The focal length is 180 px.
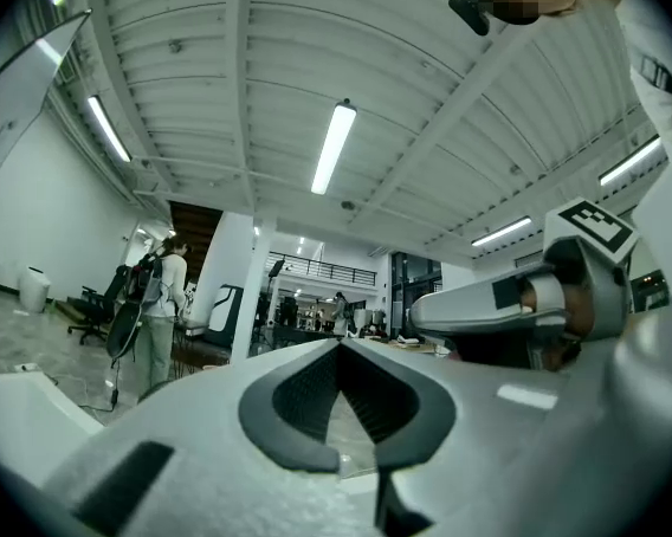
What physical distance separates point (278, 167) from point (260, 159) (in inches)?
10.54

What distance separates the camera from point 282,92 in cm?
120.7

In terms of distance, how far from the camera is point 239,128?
1424 mm

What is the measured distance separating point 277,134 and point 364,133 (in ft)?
3.276

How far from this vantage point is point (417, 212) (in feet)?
9.293

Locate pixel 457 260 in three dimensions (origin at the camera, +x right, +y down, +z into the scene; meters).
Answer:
(3.183, -0.160, 4.187)

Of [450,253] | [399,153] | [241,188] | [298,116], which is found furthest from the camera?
[450,253]

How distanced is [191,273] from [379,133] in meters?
4.779

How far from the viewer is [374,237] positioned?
11.481ft

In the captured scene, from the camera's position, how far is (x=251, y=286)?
102.18 inches

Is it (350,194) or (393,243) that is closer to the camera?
(350,194)

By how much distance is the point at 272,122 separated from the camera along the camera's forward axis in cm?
153.1

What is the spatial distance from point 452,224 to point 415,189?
4.185 feet

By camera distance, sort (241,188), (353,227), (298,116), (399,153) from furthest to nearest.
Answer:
(353,227), (241,188), (399,153), (298,116)

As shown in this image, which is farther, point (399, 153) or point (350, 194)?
point (350, 194)

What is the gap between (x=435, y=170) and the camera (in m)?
1.926

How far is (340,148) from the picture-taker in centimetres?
151.4

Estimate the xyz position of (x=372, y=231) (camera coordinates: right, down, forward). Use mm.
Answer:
(730, -749, 3513)

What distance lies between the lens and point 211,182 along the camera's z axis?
2.496 m

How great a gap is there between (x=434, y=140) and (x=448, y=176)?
78.1 centimetres

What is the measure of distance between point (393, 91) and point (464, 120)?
78.6 cm

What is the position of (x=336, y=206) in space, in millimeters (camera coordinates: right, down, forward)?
(11, -1065, 2946)

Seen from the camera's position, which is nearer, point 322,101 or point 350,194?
point 322,101
